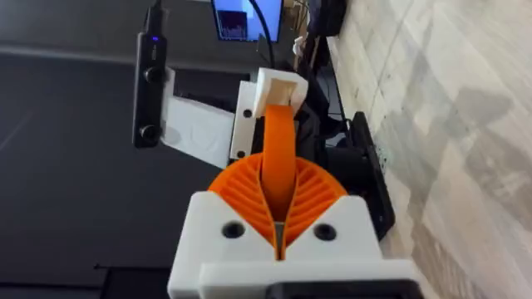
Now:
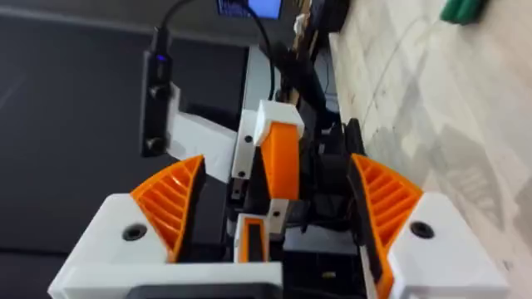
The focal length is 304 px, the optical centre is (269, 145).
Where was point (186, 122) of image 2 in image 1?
[181, 105]
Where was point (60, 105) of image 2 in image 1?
[63, 137]
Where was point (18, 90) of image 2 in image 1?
[23, 125]
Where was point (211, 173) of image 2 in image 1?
[210, 160]
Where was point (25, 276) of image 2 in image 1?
out of view
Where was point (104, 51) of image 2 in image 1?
[107, 84]
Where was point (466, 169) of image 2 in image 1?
[491, 127]
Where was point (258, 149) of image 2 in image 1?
[259, 121]
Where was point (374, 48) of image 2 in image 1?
[375, 37]
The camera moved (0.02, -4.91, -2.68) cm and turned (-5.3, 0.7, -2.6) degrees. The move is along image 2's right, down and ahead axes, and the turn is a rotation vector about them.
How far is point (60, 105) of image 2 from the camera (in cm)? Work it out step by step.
Match in image 1: (63, 137)
Lens distortion: small
With the camera's turn undone = (63, 137) rotated by (5.3, -0.7, 2.6) degrees = (57, 99)
Parallax in y = 99 − 105 = -6 px, too small to triangulate
Estimated depth ≈ 285.0 cm
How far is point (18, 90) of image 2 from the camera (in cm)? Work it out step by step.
Match in image 1: (23, 125)
Lens distortion: small
With the camera's turn undone = (23, 125) rotated by (5.3, -0.7, 2.6) degrees = (16, 85)
Parallax in y = 85 − 90 = -5 px, too small to triangulate
Estimated depth ≈ 288.4 cm
